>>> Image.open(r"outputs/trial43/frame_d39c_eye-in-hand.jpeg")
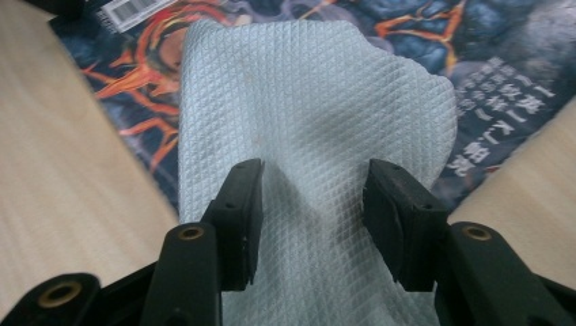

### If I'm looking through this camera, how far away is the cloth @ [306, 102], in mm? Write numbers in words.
Ninety-four millimetres

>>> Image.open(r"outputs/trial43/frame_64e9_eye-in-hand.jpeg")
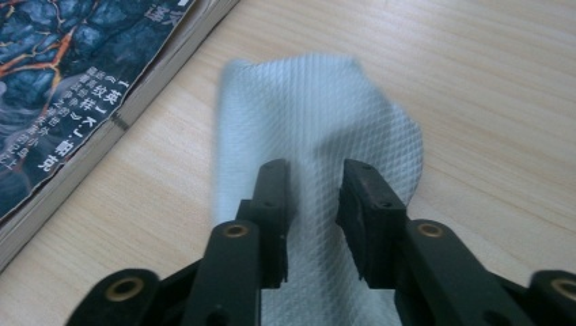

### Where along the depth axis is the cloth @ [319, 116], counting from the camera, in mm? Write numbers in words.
One hundred twenty millimetres

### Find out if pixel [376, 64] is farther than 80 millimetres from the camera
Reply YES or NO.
YES

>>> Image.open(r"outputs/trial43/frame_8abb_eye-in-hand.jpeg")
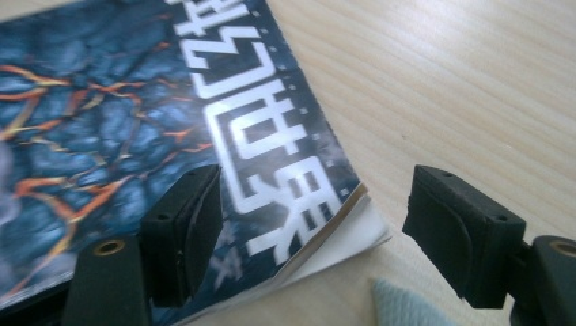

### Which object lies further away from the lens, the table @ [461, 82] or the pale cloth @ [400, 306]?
The table

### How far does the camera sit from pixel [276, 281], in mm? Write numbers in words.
One hundred twenty-three millimetres

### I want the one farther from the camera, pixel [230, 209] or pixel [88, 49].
Pixel [88, 49]

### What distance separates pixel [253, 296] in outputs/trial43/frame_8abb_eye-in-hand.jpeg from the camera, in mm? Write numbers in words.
One hundred twenty-one millimetres

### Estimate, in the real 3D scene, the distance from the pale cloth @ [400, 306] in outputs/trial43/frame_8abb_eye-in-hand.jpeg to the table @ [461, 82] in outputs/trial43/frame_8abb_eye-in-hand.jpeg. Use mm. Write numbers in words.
One hundred twenty-two millimetres

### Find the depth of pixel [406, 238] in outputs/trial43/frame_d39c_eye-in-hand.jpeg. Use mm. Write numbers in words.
Sixty-six millimetres

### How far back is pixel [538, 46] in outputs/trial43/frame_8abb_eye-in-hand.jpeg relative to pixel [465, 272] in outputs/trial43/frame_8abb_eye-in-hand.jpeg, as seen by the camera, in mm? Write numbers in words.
One hundred one millimetres

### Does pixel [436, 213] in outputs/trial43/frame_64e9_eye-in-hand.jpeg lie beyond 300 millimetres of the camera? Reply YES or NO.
NO

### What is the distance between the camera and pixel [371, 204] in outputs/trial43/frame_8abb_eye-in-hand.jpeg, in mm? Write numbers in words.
One hundred thirty-six millimetres

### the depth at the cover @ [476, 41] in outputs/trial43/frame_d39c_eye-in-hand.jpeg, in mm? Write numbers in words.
One hundred thirty-six millimetres

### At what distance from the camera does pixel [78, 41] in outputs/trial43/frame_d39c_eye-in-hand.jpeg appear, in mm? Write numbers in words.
One hundred thirty-nine millimetres

